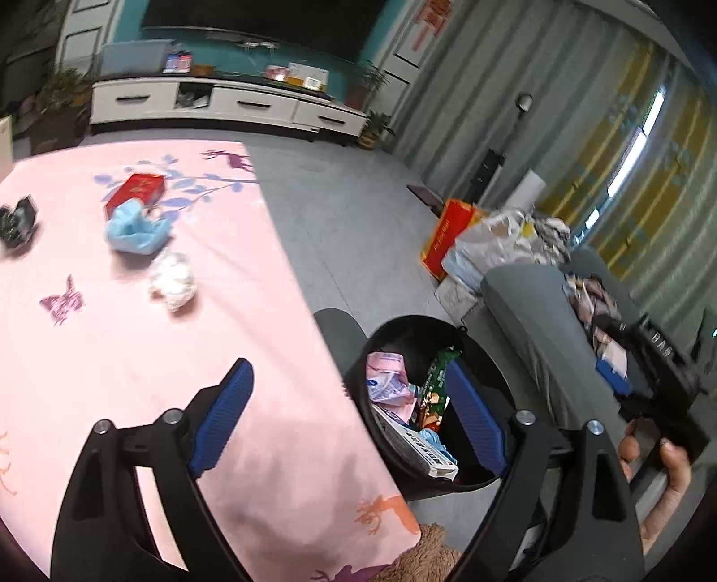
* **the surface at (539, 140) depth (from camera) (metres):** 1.3
* **the crumpled white wad near (173, 280) depth (from camera) (metres):** 0.2
* **the surface at (321, 66) depth (from camera) (metres):** 1.6
* **the surface at (295, 88) depth (from camera) (metres):** 1.5
* **the surface at (426, 182) depth (from camera) (metres):** 2.3
